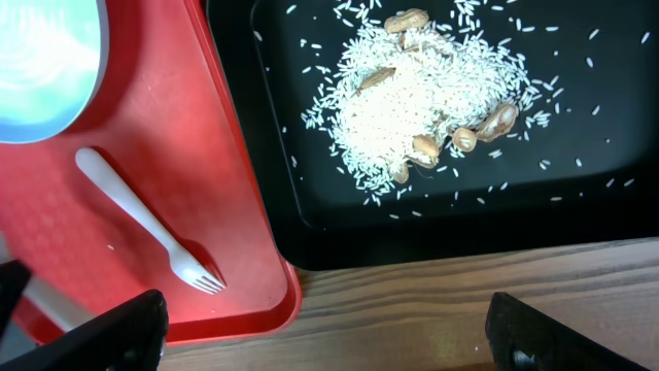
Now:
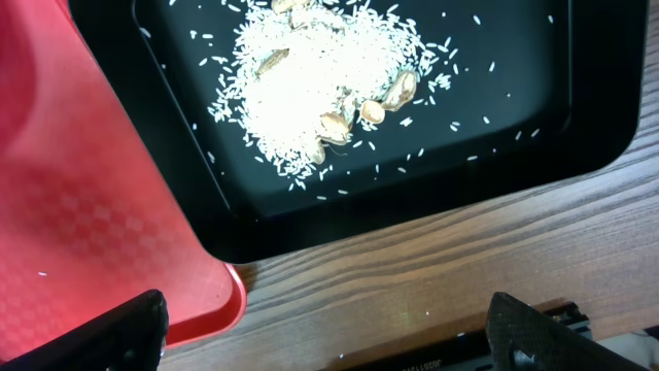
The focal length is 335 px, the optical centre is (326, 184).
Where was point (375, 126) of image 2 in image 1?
[463, 153]
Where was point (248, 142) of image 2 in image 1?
[333, 152]
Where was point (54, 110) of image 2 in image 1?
[156, 97]
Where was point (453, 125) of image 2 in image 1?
[543, 163]
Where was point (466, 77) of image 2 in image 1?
[567, 118]
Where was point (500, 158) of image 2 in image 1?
[587, 202]
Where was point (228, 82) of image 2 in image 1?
[326, 92]
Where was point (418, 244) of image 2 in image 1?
[481, 277]
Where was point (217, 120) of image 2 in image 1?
[308, 126]
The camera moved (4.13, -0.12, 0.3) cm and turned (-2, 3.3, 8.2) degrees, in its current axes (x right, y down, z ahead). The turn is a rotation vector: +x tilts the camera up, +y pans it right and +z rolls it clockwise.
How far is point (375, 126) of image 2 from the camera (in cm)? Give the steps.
Same point in image 1: (463, 153)
Lens distortion: small
With the camera's turn undone = (463, 153) rotated by (2, -3.3, -8.2) degrees = (435, 124)
Disparity in x = 435 - 375 = 60 px
Pixels from centre = 435 - 326 = 109 px
Depth = (focal length × move right - pixels from centre × move ahead) / disparity = (335 × 4.13 - 109 × 0.3) / 60 = (1383.55 - 32.7) / 60 = 1350.85 / 60 = 22.5 cm
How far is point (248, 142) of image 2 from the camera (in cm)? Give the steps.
Same point in image 1: (333, 152)
Lens distortion: small
With the camera's turn undone = (333, 152) rotated by (2, -3.3, -8.2) degrees = (308, 141)
Disparity in x = 308 - 248 = 60 px
Pixels from centre = 308 - 326 = -18 px
Depth = (focal length × move right - pixels from centre × move ahead) / disparity = (335 × 4.13 - (-18) × 0.3) / 60 = (1383.55 - (-5.4)) / 60 = 1388.95 / 60 = 23.1 cm
